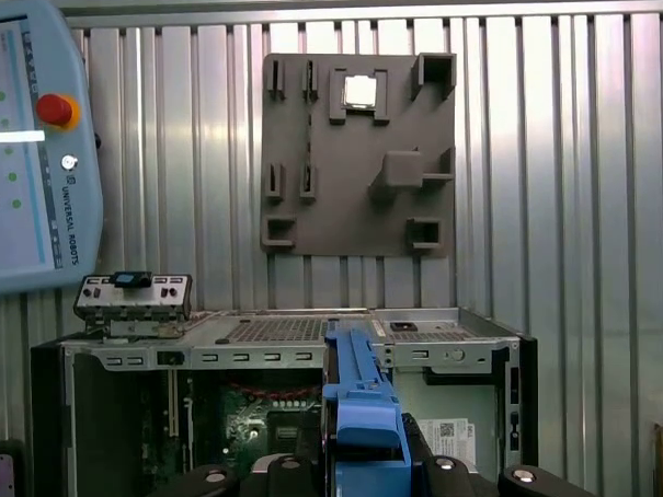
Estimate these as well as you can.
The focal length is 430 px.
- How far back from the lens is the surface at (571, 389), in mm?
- Approx. 473 millimetres.
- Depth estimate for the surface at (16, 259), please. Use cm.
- Approx. 45 centimetres.
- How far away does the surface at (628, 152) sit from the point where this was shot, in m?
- Approx. 0.47 metres.
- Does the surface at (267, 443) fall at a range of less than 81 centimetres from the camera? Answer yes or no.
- Yes.
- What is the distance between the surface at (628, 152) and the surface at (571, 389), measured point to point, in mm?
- Approx. 268 millimetres.
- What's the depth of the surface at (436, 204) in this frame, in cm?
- Approx. 47 centimetres.
